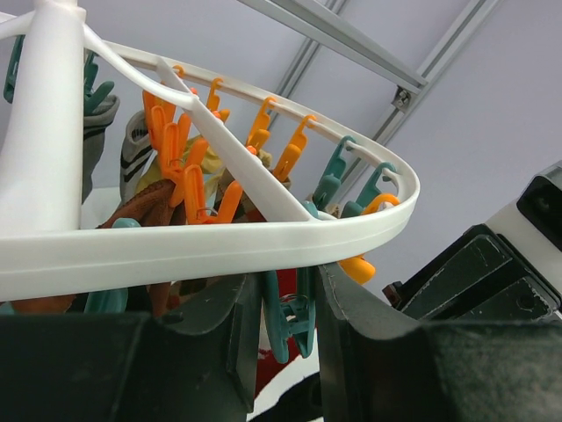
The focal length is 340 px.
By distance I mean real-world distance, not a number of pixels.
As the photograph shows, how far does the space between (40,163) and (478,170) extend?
0.595 metres

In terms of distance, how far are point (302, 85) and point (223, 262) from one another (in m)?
0.675

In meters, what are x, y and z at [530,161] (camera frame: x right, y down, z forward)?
(0.366, -0.075, 0.506)

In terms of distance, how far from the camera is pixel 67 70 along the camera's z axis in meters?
0.149

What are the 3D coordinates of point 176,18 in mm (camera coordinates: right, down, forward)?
(-173, -306, 540)

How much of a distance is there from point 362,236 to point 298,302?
0.038 meters

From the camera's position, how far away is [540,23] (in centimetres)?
47.0

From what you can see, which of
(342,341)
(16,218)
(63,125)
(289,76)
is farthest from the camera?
(289,76)

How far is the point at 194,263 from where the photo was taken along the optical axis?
0.099 metres

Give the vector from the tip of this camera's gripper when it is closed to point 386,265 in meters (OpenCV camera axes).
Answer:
(0.221, 0.098, 0.604)

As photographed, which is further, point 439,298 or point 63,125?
point 439,298

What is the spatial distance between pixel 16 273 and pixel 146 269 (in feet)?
0.091

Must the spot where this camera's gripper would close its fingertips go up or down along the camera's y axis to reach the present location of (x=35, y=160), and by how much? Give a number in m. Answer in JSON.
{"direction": "up", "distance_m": 0.035}

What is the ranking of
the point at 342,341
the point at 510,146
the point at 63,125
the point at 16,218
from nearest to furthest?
the point at 342,341 < the point at 16,218 < the point at 63,125 < the point at 510,146

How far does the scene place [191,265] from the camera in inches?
3.87

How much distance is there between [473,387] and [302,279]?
0.110 m

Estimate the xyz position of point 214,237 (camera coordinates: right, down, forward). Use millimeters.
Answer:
(-21, 8, 101)

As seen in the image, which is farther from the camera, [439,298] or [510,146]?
[510,146]

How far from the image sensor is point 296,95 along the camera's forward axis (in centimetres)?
73.4

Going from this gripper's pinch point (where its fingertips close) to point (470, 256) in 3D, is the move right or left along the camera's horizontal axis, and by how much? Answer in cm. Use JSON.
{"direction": "right", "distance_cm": 11.3}

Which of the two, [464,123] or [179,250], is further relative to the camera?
[464,123]

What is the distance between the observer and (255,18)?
0.622m

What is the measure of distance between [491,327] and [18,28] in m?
0.221

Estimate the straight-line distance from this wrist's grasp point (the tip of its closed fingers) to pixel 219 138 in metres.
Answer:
0.076

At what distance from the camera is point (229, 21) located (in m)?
0.598

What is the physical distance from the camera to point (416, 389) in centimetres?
3.6

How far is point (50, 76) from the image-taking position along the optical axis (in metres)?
0.140
